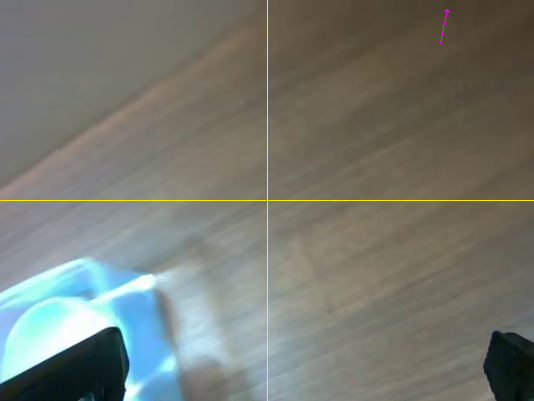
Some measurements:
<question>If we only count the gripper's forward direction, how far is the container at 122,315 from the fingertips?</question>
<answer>8.5 inches</answer>
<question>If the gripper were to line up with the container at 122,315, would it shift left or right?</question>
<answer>left</answer>
